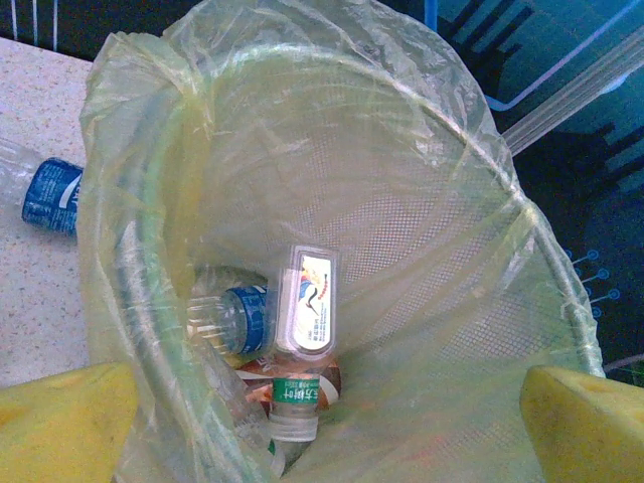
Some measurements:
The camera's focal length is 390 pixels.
Which is nearer to us in this shot, the loose liner @ (131, 82) or the white-label bottle @ (308, 306)?
[1] the loose liner [2] the white-label bottle
1
The blue-label bottle @ (239, 317) is how far from the camera?
[1] 19.1 centimeters [2] 66.3 centimeters [3] 35.6 centimeters
3
Where along the depth axis is the green-label bottle @ (294, 394), counting from the camera?
[1] 11.4 centimeters [2] 31.0 centimeters [3] 18.8 centimeters
2
I want the one farther from the camera, point (466, 219) or point (108, 52).
[1] point (108, 52) [2] point (466, 219)
2
Which is at less depth: point (426, 14) or point (548, 151)?
[1] point (548, 151) [2] point (426, 14)
2
What is the depth value of point (396, 444)?
[1] 17.7 centimeters [2] 45.9 centimeters [3] 28.5 centimeters
3
Compute the norm of the vector from the blue-label bottle @ (239, 317) to the white-label bottle @ (308, 306).
[1] 12.6 centimeters [2] 7.0 centimeters
2
